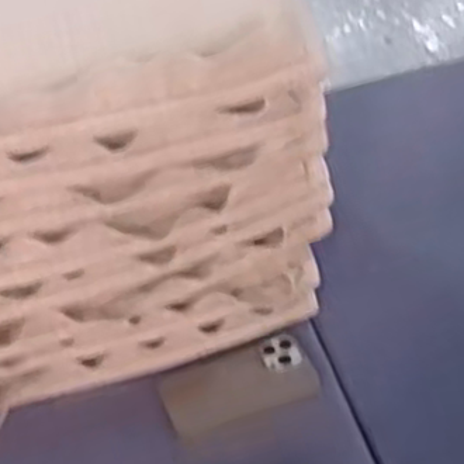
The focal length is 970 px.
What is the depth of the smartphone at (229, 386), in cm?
104.6
